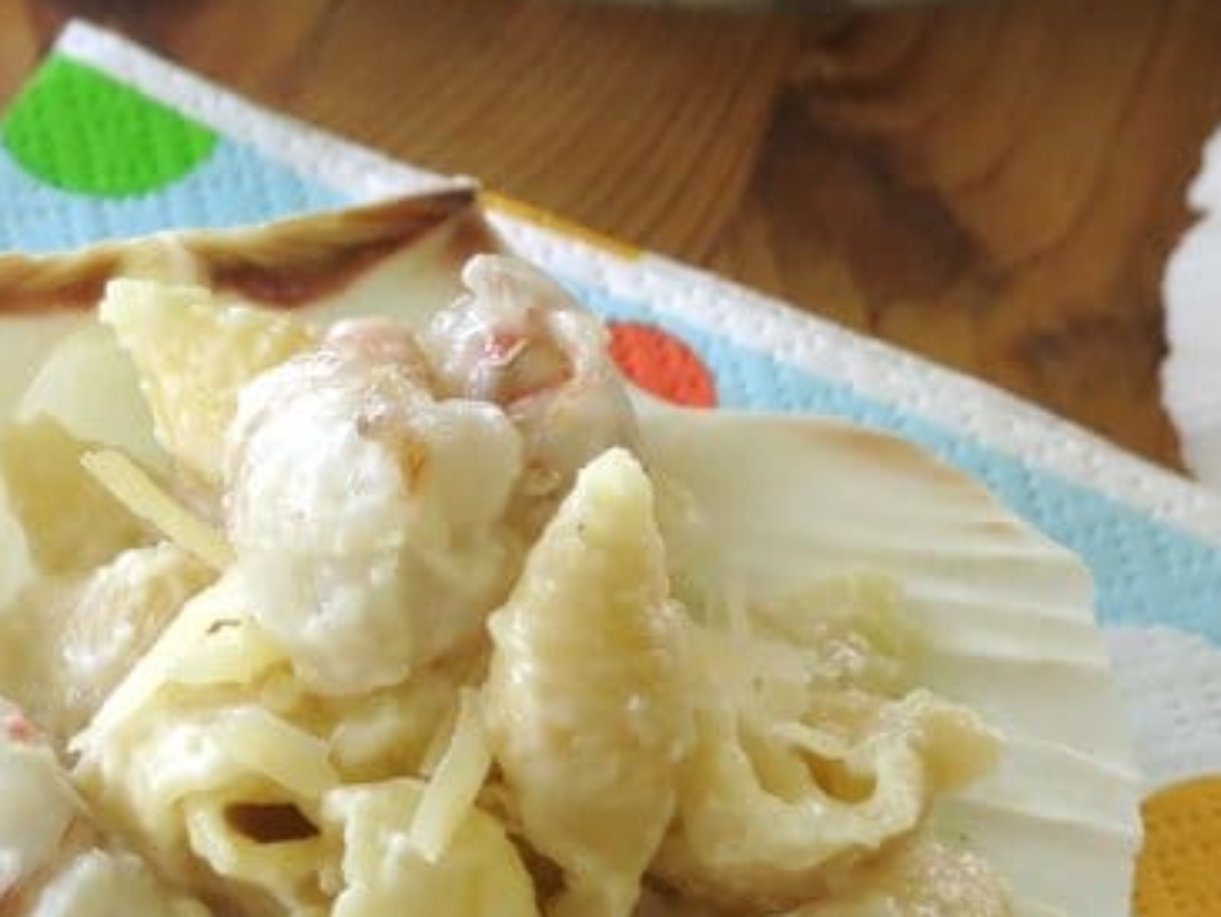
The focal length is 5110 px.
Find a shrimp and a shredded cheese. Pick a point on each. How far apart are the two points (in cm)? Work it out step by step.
Shrimp: at (18, 891), depth: about 40.0 cm
Shredded cheese: at (453, 781), depth: about 39.6 cm
Difference across the image: about 3.5 cm
Depth difference = 40.0 - 39.6 = 0.4 cm
Distance = sqrt(difference across the image^2 + depth difference^2) = sqrt(3.5^2 + 0.4^2) = 3.5 cm
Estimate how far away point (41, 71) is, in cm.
51.8
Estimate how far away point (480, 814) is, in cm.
39.8
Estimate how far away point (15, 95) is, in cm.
53.0
